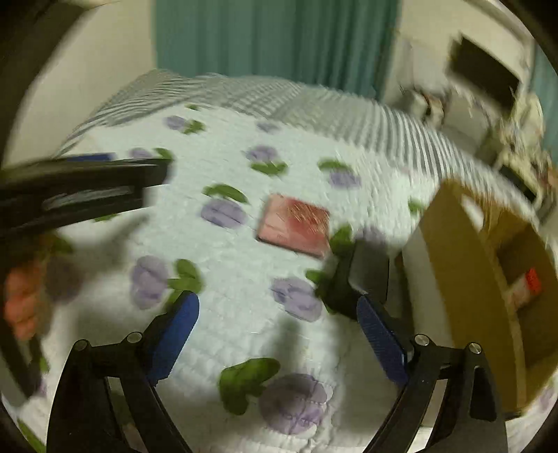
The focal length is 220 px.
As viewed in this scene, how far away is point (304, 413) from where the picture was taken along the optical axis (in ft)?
0.362

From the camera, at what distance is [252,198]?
0.808 ft

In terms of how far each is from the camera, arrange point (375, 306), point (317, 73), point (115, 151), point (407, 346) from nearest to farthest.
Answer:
point (407, 346) < point (375, 306) < point (115, 151) < point (317, 73)

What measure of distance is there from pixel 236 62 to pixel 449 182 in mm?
1486

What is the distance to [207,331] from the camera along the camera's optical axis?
0.141m

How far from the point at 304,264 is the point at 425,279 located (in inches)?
4.37

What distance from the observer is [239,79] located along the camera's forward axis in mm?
477

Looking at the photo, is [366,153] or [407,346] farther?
[366,153]

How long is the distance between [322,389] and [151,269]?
0.166m

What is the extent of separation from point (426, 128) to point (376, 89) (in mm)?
1724

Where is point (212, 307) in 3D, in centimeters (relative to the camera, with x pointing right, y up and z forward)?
(-5.1, -5.6, 15.3)

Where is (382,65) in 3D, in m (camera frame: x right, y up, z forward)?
(0.968, 1.566, 1.358)

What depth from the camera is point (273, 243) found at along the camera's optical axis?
21.2 cm

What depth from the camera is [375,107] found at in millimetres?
412

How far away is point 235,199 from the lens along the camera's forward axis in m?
0.239

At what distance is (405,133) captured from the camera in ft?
1.141

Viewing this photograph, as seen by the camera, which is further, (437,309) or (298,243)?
(298,243)

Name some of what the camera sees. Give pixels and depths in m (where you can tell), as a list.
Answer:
- black box (362, 274): 0.168 m
- red-capped bottle (528, 283)
- cardboard box (463, 264)
